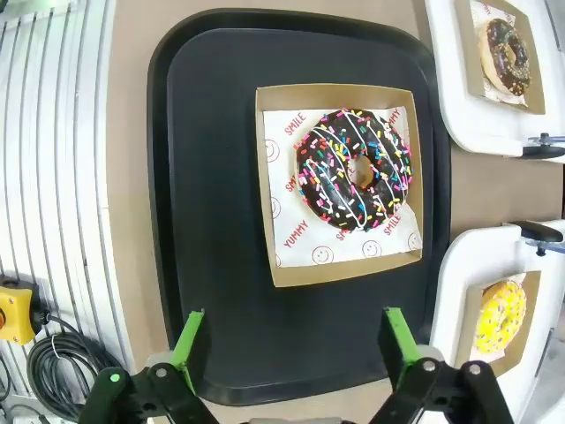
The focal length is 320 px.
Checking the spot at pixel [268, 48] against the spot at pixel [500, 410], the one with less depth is the spot at pixel [500, 410].
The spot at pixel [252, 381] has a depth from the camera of 28 cm.
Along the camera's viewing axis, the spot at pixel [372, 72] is 26 cm out.
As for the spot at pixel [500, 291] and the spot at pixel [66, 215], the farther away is the spot at pixel [66, 215].
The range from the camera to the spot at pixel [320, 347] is 29 cm.
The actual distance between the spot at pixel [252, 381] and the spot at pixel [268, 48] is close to 30 cm.
